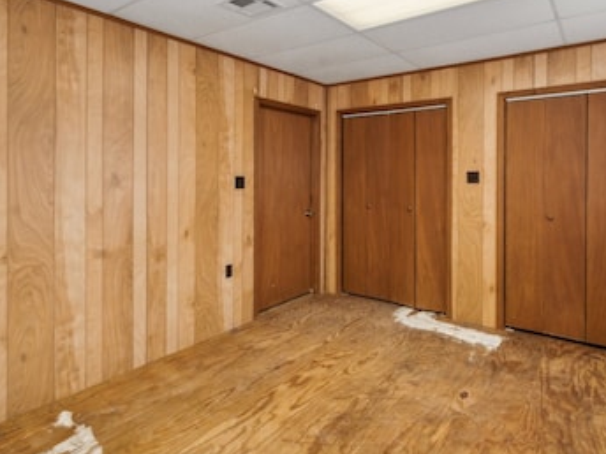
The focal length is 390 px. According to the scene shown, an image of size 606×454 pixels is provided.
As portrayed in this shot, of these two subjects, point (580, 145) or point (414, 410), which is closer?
point (414, 410)

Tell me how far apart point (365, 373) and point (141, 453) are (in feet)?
4.64

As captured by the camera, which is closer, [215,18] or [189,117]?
[215,18]

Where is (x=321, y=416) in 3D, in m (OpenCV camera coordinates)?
(0.13, 1.06, 2.44)

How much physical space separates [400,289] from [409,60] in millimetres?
2352

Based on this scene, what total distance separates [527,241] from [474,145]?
3.21 feet

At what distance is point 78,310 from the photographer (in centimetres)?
275

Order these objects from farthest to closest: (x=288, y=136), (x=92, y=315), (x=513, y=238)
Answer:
(x=288, y=136)
(x=513, y=238)
(x=92, y=315)

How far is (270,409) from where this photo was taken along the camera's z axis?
253 centimetres

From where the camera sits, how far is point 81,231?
106 inches

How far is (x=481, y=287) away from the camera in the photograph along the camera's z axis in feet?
11.9

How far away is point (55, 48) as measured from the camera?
7.88ft

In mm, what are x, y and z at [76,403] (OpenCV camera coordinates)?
(-1332, 1022, 2688)

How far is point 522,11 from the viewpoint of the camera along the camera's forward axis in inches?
88.4

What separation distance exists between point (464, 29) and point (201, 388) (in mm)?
3076

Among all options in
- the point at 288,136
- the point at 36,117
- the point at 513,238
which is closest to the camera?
the point at 36,117

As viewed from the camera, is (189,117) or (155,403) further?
(189,117)

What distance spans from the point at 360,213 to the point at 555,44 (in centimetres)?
249

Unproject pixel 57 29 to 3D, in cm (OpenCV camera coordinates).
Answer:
(-149, -124, 239)

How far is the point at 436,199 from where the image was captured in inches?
151

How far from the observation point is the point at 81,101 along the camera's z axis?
2565 millimetres

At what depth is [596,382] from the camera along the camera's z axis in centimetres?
263

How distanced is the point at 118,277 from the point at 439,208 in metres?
2.84
